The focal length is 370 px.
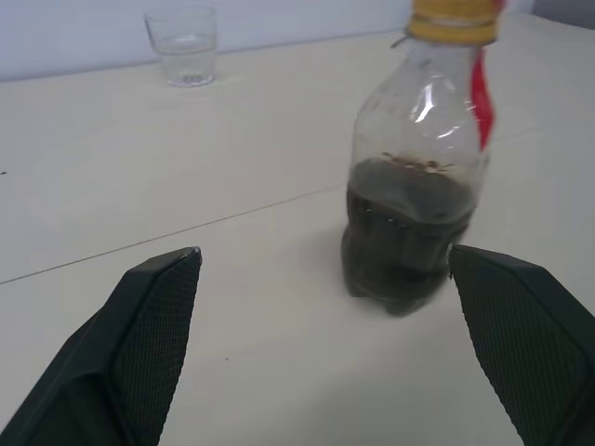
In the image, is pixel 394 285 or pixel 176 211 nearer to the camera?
pixel 394 285

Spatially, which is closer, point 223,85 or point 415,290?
point 415,290

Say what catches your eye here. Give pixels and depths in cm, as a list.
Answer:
- dark drink (408, 224): 17.0 cm

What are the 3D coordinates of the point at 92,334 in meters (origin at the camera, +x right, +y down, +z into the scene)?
(-0.034, 0.018, 0.061)

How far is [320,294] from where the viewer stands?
0.217 m

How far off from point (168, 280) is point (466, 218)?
145mm

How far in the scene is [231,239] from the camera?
253 millimetres

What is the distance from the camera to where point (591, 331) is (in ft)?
0.197

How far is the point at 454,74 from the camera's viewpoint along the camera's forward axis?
0.137 m

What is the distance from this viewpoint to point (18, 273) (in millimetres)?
233

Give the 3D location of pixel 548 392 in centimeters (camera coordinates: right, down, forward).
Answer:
(4.5, 2.9, 6.4)

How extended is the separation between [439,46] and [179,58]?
0.396 metres

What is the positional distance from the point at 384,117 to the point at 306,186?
14.7cm

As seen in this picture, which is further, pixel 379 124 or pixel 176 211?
pixel 176 211

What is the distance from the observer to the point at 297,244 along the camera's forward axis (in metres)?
0.248

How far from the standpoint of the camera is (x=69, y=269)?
0.770 ft

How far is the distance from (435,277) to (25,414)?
180 mm

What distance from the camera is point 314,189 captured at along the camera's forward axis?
0.295 metres
